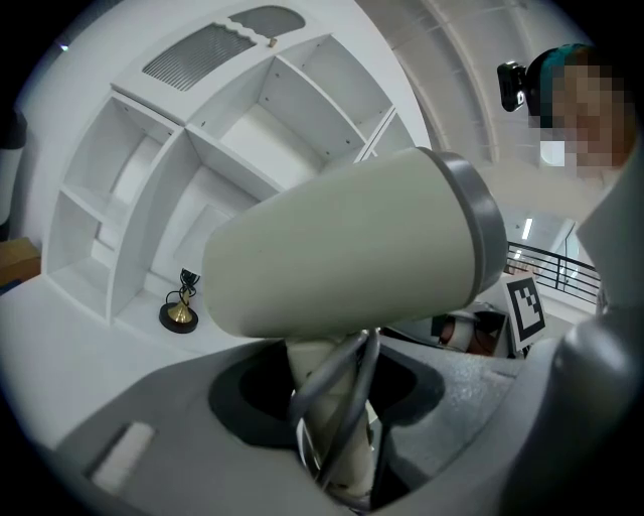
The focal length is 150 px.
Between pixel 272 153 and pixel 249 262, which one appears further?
pixel 272 153

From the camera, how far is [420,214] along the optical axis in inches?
1.81

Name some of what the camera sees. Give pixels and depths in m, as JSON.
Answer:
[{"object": "hair dryer", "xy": [342, 247], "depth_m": 0.054}]

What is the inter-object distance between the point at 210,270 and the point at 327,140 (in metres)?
0.611

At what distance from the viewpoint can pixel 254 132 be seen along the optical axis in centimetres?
42.7

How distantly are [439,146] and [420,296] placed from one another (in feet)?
17.290

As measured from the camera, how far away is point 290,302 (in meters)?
0.063

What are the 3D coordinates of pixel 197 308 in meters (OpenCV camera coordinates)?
(-0.468, 0.180, 0.461)

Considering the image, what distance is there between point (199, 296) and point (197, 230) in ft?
0.983

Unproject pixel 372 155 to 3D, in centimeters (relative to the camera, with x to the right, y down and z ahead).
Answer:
(17.1, -35.9, 44.1)

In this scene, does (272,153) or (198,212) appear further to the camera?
(272,153)

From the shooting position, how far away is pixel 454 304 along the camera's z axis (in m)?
0.055

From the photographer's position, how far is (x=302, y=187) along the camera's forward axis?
67 mm

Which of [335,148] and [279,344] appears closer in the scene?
[279,344]

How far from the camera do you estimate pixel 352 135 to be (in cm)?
40.5

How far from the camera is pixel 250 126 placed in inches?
16.22

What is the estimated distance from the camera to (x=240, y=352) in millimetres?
70

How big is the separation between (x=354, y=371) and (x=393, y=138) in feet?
2.929
